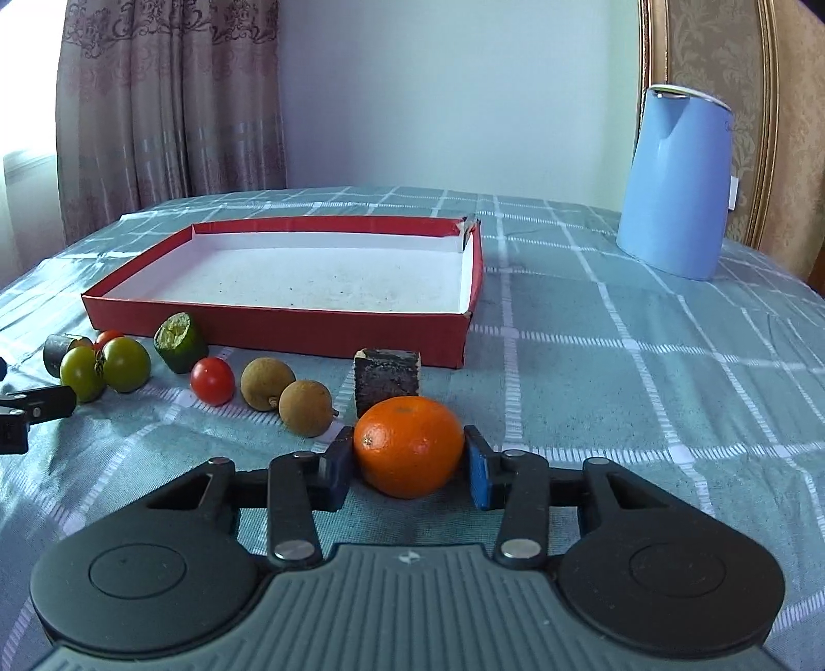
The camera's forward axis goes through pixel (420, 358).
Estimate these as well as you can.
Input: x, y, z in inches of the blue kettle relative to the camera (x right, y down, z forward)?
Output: (12.2, -6.1, 13.8)
